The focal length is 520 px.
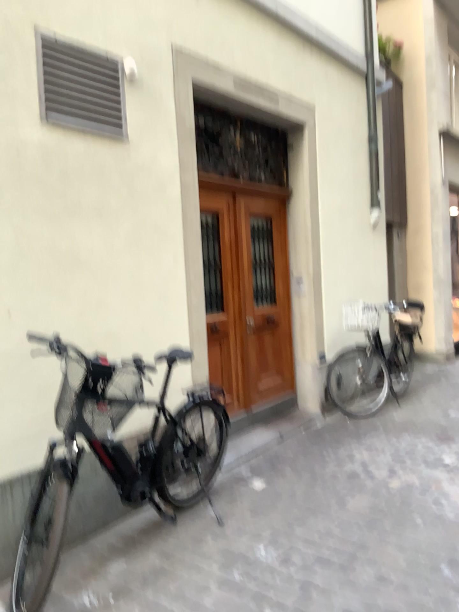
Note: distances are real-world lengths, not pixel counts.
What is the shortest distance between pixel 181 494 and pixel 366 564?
129 cm

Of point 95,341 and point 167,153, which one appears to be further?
point 167,153

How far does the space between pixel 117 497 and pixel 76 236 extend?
153 cm

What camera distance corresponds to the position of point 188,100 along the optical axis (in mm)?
3719

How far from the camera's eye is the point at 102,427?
298 centimetres

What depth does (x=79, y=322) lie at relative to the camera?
2.92 m

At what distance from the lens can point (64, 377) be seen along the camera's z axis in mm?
2789

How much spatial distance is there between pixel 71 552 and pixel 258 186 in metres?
3.33

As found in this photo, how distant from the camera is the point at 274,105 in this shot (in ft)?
14.9

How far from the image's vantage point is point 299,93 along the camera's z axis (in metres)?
4.83

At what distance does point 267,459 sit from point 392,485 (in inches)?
38.0

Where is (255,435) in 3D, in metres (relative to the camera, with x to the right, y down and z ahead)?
(0.22, 1.16, 4.56)

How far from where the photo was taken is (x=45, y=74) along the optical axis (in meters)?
2.77

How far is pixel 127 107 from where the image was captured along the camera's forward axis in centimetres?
320

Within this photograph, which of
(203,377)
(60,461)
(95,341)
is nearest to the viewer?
(60,461)

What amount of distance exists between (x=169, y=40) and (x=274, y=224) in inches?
78.2

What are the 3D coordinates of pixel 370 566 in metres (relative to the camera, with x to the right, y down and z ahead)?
(0.70, 1.31, 2.58)

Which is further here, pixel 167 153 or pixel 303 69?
pixel 303 69

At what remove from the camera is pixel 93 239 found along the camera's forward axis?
3.00m

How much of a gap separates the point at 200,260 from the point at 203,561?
2020 mm

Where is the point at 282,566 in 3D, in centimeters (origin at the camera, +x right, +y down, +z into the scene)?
(26, 133, 261)

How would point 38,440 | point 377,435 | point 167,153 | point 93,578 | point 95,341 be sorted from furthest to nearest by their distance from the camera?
point 377,435 > point 167,153 > point 95,341 > point 38,440 > point 93,578

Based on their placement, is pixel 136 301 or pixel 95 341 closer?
pixel 95 341
